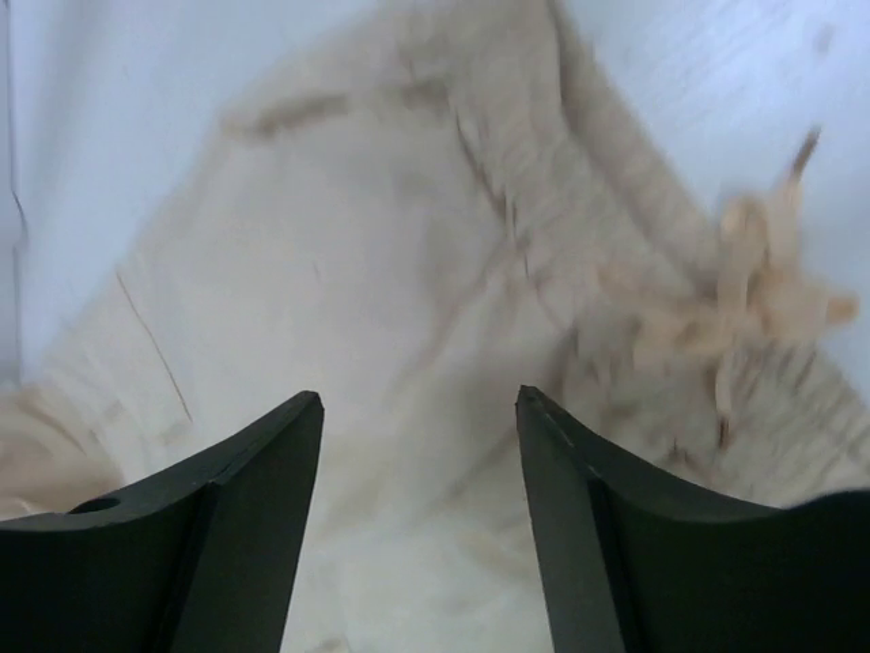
Q: What is the projected distance from the fingertips to the cloth near <390, 227> along the approach direction? In m, please. Round it. Return JSON.
A: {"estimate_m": 0.11}
Q: does the gripper need to shift right to line up with the cloth near <390, 227>
Return JSON.
A: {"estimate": false}
